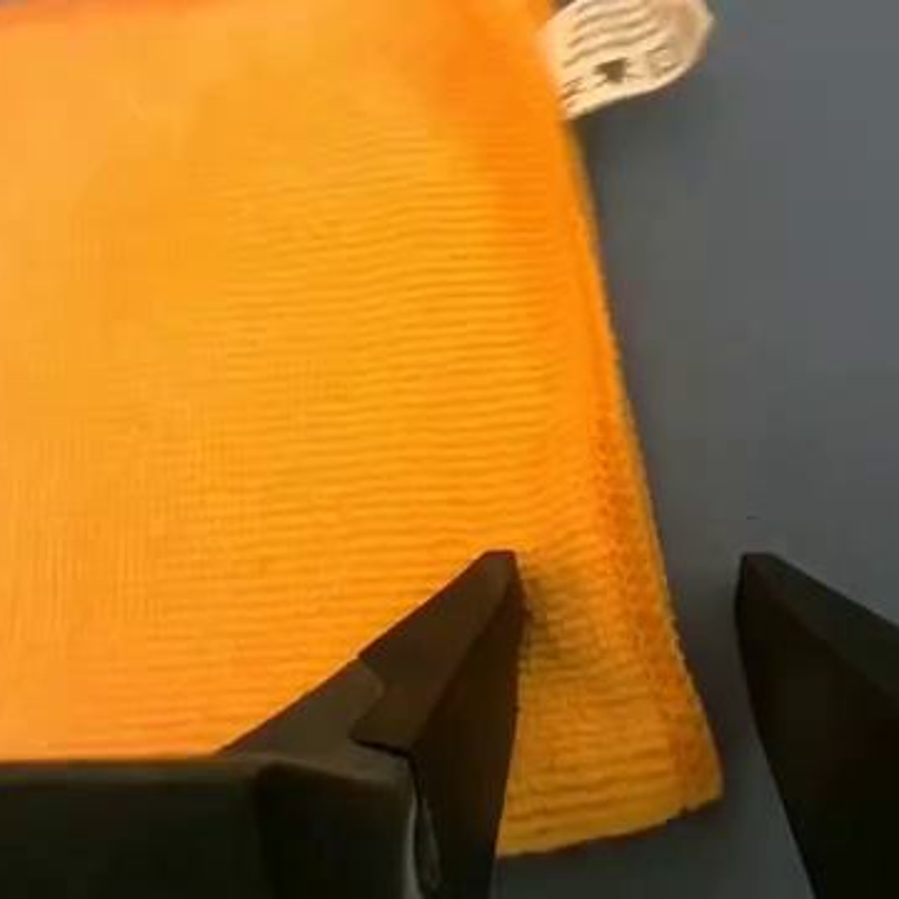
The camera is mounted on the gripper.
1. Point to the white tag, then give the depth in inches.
(623, 48), 5.1 inches
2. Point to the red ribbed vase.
Not in this picture
